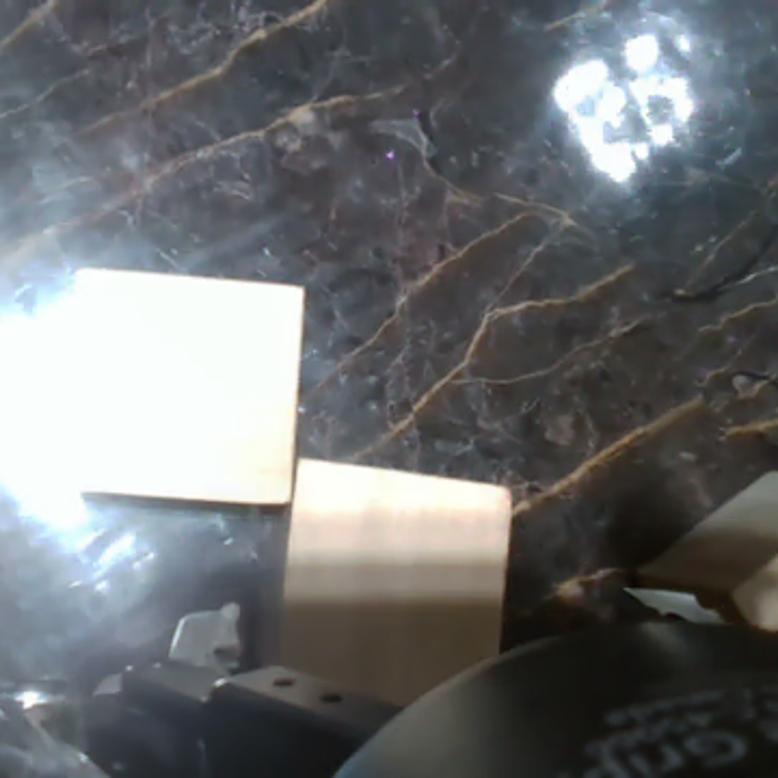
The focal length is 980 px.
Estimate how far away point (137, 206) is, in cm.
26.3
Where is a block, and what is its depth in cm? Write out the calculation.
Location: (396, 532)
Opposite edges: (286, 573), (503, 600)
Size in pixels = √((503 - 286)² + (600 - 573)²) = 219 px
Real size ≈ 4.7 cm
Distance from the camera = focal length × real size / size in pixels = 980 × 4.7 / 219 = 21.0 cm
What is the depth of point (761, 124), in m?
0.282
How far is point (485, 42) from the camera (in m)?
0.276
